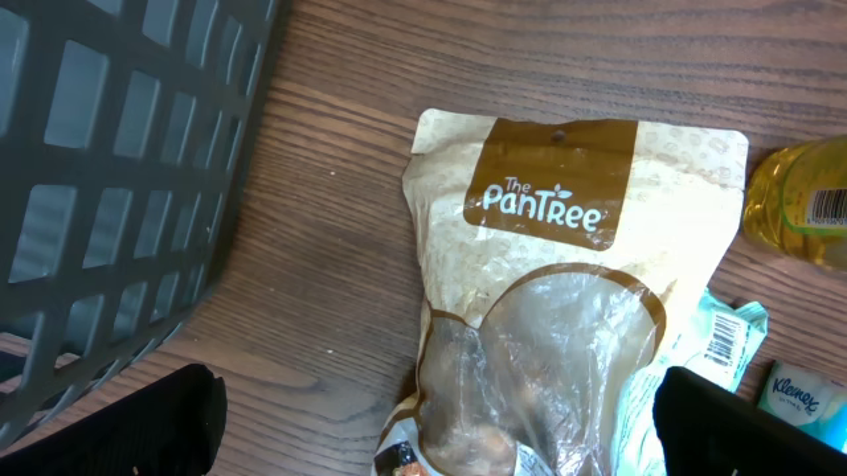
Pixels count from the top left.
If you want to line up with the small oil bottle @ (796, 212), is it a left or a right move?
Right.

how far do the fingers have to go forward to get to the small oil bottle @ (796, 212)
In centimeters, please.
About 11.5 centimeters, forward only.

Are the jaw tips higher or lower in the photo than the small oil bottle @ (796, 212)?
The jaw tips are lower in the photo.

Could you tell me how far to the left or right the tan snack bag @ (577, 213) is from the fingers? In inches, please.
2.7 inches to the right to line up with the tan snack bag @ (577, 213).

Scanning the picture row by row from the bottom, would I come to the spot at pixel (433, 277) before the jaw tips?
No.

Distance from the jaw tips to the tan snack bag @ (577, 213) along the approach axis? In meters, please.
The tan snack bag @ (577, 213) is 0.109 meters ahead.

